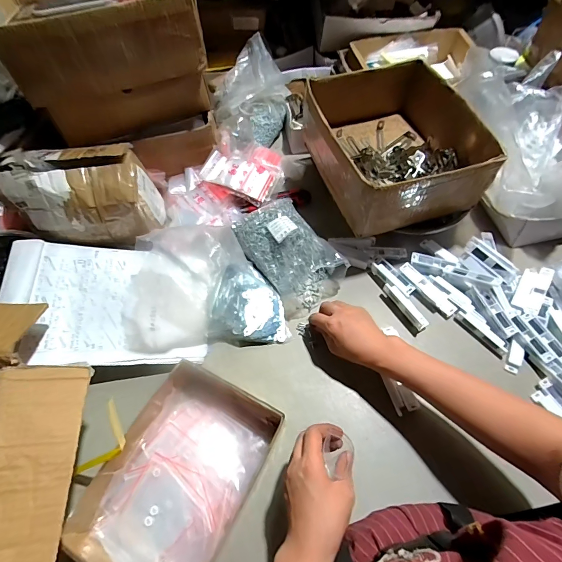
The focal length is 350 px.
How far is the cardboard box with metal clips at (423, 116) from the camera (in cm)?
65.9
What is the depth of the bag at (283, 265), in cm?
65.5
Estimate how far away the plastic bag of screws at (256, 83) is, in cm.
82.5
